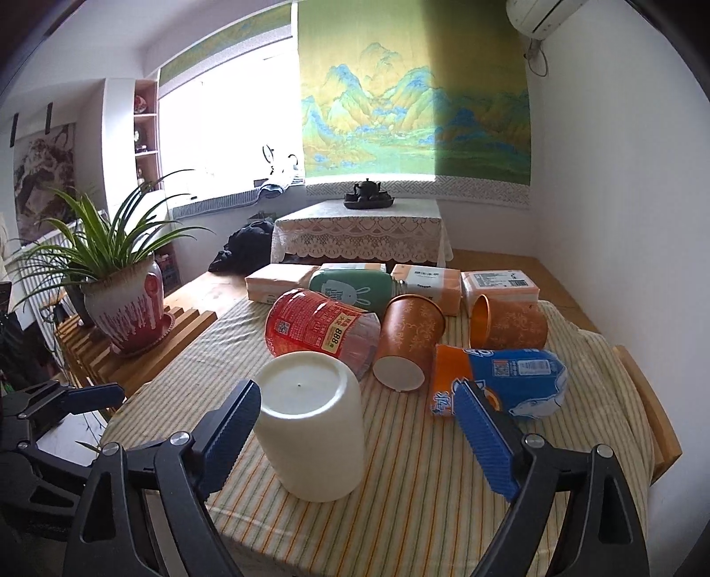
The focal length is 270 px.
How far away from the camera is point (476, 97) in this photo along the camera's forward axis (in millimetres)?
1150

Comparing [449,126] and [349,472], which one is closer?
[349,472]

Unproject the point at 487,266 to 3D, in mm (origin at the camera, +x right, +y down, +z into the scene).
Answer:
(734, -236, 1412)

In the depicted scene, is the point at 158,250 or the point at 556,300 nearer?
the point at 556,300

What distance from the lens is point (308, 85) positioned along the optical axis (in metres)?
1.327

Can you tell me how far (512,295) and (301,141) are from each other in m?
1.716

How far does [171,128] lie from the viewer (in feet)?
5.824

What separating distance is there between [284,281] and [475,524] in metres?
0.399

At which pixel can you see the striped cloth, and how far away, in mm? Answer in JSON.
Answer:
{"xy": [399, 488], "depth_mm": 175}

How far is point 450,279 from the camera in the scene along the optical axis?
0.400 metres

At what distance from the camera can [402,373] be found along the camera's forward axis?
0.251 metres

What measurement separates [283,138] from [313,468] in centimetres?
265.9

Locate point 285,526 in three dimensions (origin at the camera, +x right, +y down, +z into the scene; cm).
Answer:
(-5.1, 15.8, 14.7)

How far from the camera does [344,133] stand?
146.5 centimetres

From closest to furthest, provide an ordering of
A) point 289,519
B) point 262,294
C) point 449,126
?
point 289,519 → point 262,294 → point 449,126

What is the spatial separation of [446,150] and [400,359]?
1.589 m

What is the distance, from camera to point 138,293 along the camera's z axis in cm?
32.2

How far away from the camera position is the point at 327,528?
147 mm
